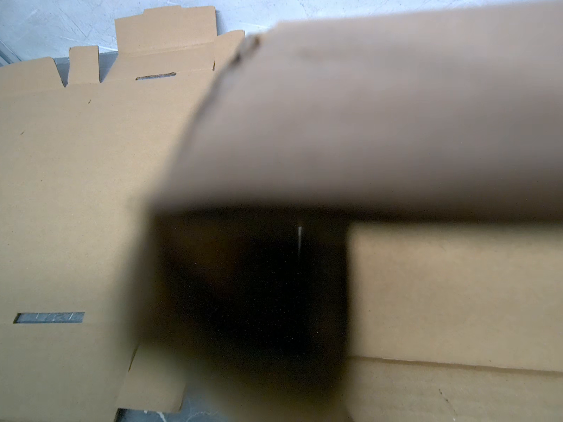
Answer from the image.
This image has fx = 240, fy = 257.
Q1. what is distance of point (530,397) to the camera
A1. Measured from the camera, point (530,397) is 12.5 cm away.

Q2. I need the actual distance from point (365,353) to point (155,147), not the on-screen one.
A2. The vector from point (365,353) to point (155,147) has a length of 25.8 cm.

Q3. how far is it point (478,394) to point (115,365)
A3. The actual distance between point (478,394) and point (115,365) is close to 22.1 cm.

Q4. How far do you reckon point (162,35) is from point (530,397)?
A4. Measured in 3D, the distance from point (162,35) to point (530,397) is 49.8 cm.

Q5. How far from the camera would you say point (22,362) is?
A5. Measured from the camera, point (22,362) is 17.8 cm away.

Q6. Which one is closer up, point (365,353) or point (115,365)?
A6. Of point (115,365) and point (365,353), the one nearer the lens is point (365,353).

